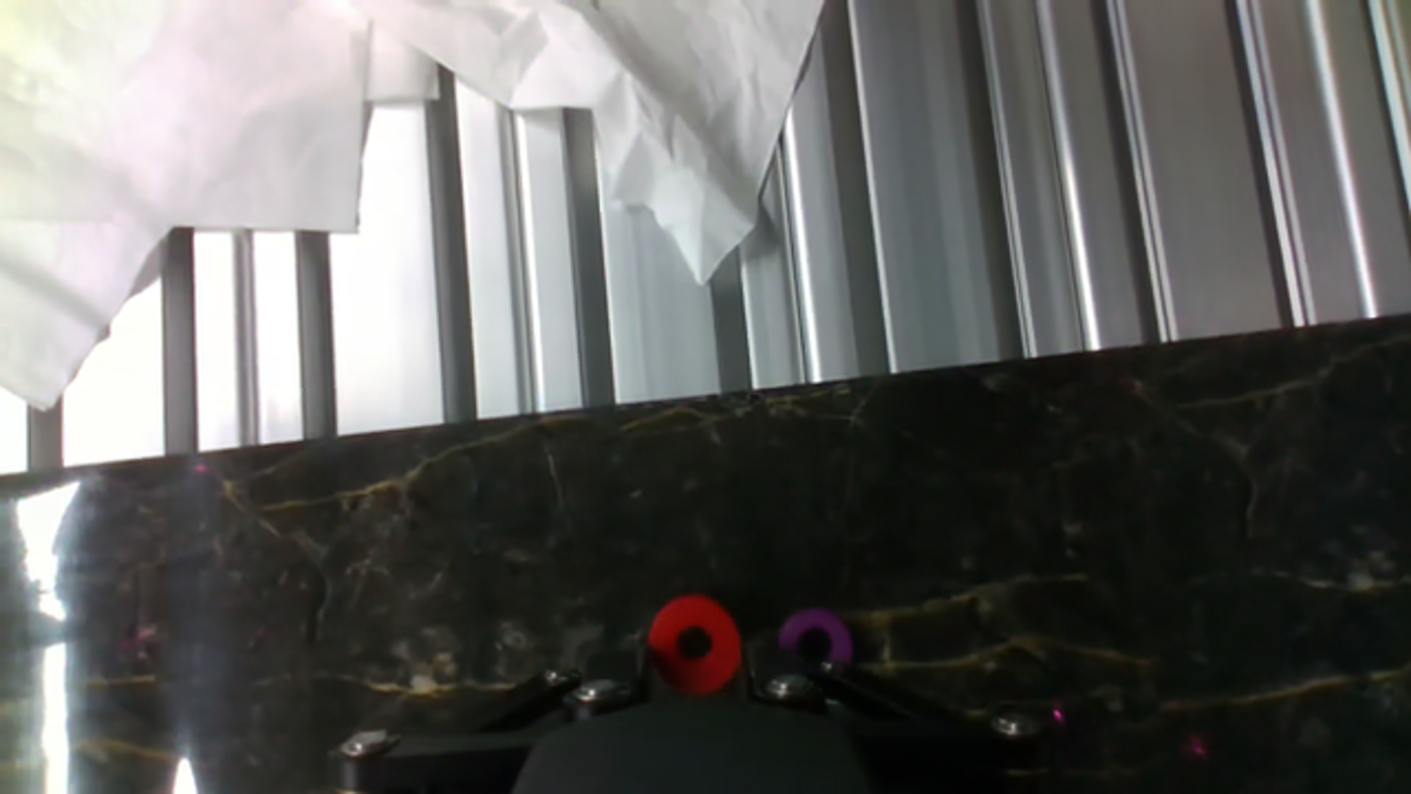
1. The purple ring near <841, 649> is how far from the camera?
26.4 cm
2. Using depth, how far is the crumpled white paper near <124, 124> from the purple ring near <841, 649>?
25.3 cm
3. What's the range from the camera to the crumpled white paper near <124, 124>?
29.1 cm
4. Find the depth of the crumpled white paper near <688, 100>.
28.8 cm
